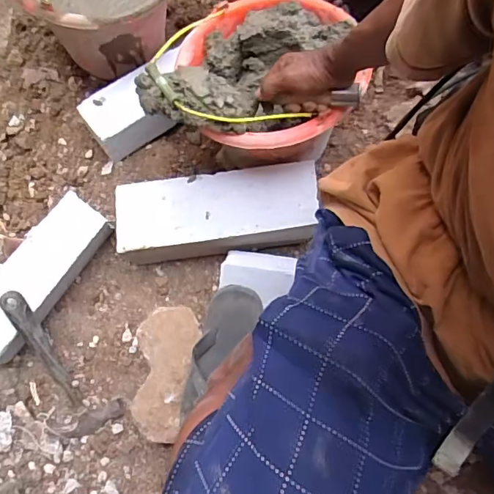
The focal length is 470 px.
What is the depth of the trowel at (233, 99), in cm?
66.2
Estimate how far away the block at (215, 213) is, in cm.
78.3
